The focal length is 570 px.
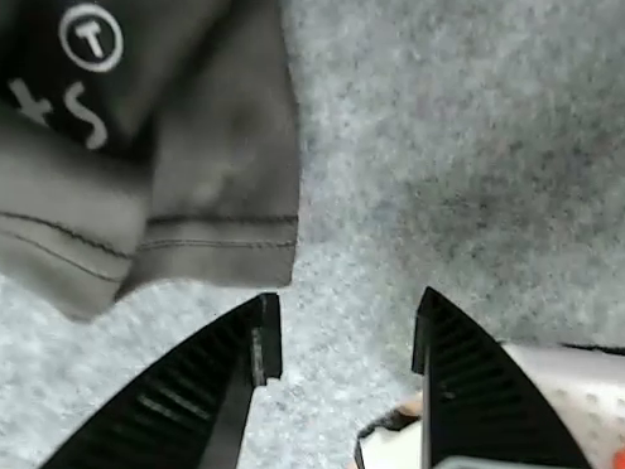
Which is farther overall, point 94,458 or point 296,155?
point 296,155

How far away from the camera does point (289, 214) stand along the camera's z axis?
161mm

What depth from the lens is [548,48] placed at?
145 millimetres

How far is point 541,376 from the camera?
18.1 centimetres

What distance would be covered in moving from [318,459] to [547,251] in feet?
0.352

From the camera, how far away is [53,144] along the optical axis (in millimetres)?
131

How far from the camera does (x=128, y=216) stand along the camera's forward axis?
0.460 ft

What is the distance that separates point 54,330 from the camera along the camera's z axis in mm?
173

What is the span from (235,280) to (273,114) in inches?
2.04

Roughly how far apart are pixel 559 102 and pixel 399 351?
0.290 ft

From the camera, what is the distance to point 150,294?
170 mm

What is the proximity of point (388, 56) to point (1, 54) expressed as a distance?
0.300ft

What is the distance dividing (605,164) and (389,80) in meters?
0.067

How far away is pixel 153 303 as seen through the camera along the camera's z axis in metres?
0.171

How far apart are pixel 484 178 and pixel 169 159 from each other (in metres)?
0.086

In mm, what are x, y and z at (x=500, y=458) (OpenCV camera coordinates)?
(26, 31, 82)

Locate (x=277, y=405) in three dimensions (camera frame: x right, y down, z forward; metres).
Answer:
(-0.012, 0.057, 0.194)

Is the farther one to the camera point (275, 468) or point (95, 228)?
point (275, 468)

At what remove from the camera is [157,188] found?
0.153 metres

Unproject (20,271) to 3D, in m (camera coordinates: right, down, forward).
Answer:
(-0.075, 0.010, 0.148)

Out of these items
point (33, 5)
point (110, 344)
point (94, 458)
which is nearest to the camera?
point (94, 458)

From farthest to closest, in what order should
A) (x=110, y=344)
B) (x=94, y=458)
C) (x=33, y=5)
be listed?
(x=110, y=344) > (x=33, y=5) > (x=94, y=458)

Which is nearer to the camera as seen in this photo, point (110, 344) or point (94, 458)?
point (94, 458)
